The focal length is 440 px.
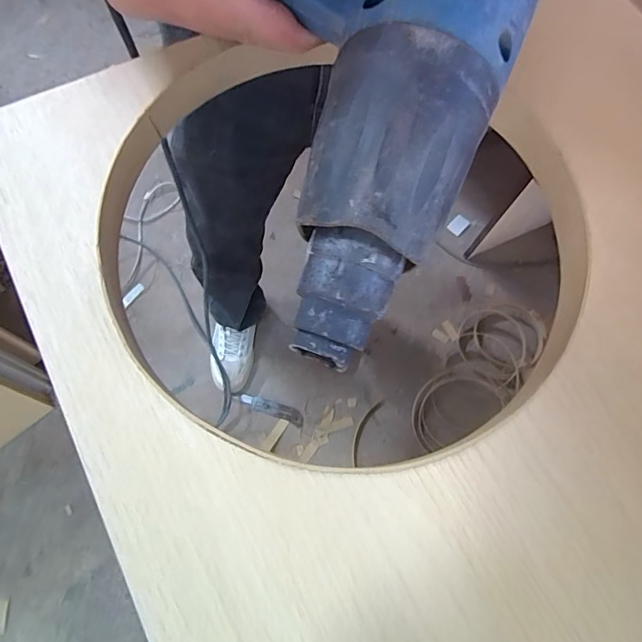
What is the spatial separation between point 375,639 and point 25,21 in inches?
76.52

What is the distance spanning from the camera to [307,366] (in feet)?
3.714

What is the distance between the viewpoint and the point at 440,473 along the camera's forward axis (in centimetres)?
16.6

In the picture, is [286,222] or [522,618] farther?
[286,222]

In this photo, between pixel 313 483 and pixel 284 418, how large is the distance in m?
0.937

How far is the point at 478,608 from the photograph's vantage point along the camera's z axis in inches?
6.09

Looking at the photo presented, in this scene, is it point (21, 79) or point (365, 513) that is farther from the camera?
point (21, 79)

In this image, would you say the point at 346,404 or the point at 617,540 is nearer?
the point at 617,540

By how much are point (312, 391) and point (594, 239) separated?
944mm

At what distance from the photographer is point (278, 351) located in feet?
3.749

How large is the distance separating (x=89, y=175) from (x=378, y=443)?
3.164ft

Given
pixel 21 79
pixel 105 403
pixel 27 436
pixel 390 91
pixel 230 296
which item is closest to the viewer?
pixel 390 91

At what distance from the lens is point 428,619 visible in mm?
153

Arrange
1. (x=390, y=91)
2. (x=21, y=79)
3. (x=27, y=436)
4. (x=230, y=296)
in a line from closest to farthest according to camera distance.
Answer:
(x=390, y=91) < (x=230, y=296) < (x=27, y=436) < (x=21, y=79)

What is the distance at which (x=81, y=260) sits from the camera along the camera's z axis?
18.7cm

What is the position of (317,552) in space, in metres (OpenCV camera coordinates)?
(-0.001, 0.083, 0.157)

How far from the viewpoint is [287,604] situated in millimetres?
152

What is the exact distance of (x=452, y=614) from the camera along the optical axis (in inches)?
6.05

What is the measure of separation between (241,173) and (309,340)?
0.455 meters

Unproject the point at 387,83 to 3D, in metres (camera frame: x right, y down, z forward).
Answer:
(0.023, -0.081, 0.150)

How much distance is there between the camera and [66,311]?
0.591 feet

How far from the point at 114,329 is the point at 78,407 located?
0.033 m

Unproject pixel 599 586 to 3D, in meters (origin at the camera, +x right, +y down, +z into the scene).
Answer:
(0.100, 0.095, 0.157)
